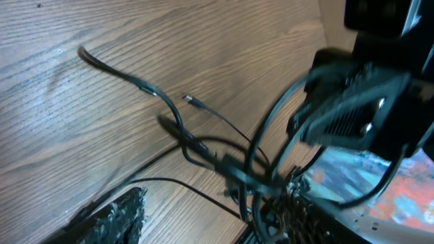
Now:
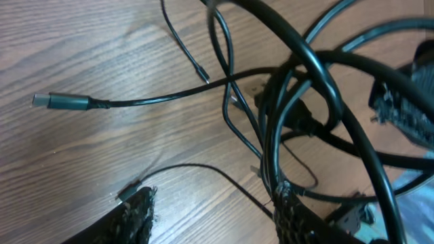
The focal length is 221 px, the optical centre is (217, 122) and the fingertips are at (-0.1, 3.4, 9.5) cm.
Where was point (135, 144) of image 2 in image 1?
[87, 154]
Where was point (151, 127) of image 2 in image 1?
[102, 136]
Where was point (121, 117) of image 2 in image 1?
[67, 130]
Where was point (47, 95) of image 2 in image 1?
out of view
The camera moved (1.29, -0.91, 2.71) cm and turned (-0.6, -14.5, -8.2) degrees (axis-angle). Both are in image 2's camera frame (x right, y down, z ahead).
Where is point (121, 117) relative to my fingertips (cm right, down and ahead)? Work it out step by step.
Match in image 1: (67, 130)
Lens distortion: small
Without the rotation = (67, 130) rotated by (0.6, 14.5, 8.2) degrees = (138, 112)
Shift in x = 138 - 121 = 17 px
Pixels from centre = 138 - 217 = -79 px
Depth = (focal length * move right - pixels from centre * move ahead) / shift = (221 * 1.29 - (-79) * 2.71) / 17 = (285.09 - (-214.09)) / 17 = 499.18 / 17 = 29.4 cm
Right of the camera = (x - centre x) * depth / focal length = (121 - 217) * 29.4 / 221 = -12.8 cm
Down from the camera = (y - centre y) * depth / focal length = (117 - 122) * 29.4 / 221 = -0.7 cm
From the fingertips = (right, down, depth) - fingertips = (-12.8, -0.7, 29.4) - (-0.1, 3.4, 9.5) = (-12.7, -4.1, 19.9) cm
Between the fingers? no
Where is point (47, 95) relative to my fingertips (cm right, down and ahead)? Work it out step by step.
Match in image 1: out of view, so can't triangulate
Depth ≈ 25.2 cm
Right of the camera ≈ -19.7 cm
Down from the camera ≈ -3.1 cm
From the fingertips = (right, down, depth) - fingertips = (-19.7, -3.1, 25.2) - (-0.1, 3.4, 9.5) = (-19.6, -6.5, 15.7) cm
Between the fingers? no
